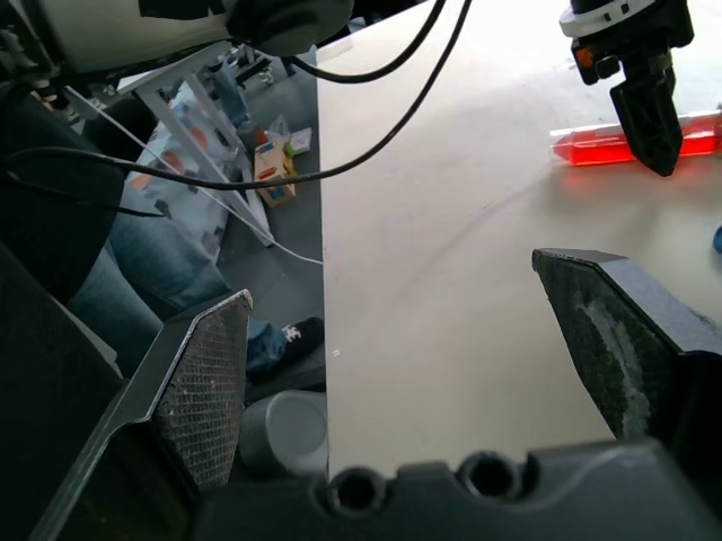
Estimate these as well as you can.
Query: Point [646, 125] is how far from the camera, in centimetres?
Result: 28.6 cm.
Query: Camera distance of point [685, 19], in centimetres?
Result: 25.4 cm.
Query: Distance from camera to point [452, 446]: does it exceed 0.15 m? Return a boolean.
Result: True
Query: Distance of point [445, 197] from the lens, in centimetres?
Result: 36.7 cm.
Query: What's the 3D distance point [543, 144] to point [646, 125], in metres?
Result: 0.097 m.
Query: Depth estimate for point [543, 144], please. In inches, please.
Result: 14.9 in.
